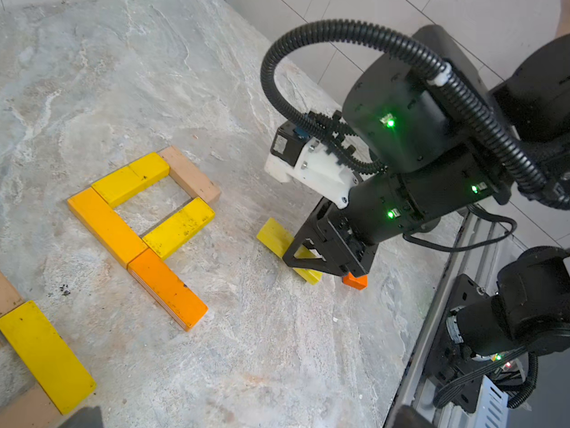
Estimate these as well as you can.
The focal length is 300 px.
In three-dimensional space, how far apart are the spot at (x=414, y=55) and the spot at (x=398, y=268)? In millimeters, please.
345 mm
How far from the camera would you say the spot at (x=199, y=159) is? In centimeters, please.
41.1 cm
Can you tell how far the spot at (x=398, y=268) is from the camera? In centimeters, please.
47.3 cm
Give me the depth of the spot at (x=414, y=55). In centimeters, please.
18.2 cm
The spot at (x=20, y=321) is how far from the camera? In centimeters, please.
21.4 cm
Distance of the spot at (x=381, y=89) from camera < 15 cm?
no
